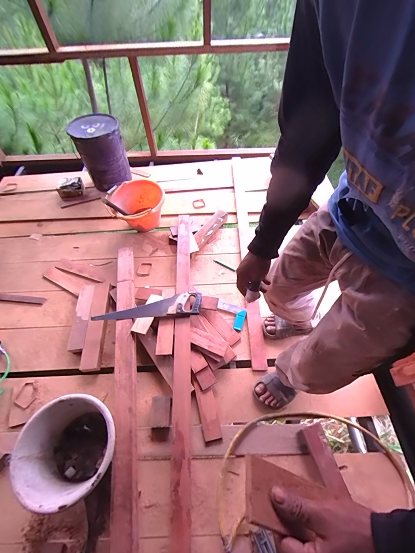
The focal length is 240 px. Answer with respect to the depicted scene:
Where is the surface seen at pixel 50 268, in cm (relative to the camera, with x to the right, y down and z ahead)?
(-86.3, -4.3, 132.3)

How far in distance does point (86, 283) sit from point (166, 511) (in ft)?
3.281

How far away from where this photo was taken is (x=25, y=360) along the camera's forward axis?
1.051 meters

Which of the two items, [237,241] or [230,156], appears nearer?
[237,241]

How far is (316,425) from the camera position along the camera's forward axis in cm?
88.9

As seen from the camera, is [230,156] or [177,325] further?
[230,156]

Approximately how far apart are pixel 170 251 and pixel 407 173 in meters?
1.241

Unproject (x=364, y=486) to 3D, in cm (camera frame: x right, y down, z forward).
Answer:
(54.0, 72.5, 83.0)

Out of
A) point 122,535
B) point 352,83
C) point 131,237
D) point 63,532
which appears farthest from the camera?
point 131,237

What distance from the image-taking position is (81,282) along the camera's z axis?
49.26 inches

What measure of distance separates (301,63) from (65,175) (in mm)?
1818

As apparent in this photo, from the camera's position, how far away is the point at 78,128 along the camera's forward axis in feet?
4.556

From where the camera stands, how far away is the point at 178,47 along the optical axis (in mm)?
1431

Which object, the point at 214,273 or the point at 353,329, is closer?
the point at 353,329

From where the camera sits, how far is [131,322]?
3.405ft

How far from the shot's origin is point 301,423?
0.910 m

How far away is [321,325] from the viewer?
0.569 meters

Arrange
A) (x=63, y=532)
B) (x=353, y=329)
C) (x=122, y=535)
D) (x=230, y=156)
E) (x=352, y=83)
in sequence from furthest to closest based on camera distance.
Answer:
(x=230, y=156) → (x=63, y=532) → (x=122, y=535) → (x=353, y=329) → (x=352, y=83)

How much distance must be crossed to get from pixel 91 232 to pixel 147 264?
17.67 inches

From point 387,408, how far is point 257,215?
1.161 meters

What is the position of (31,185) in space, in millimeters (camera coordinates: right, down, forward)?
(-1241, -641, 1700)

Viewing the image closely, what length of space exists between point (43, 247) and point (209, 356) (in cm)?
118.0

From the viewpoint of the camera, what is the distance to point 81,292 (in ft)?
3.915
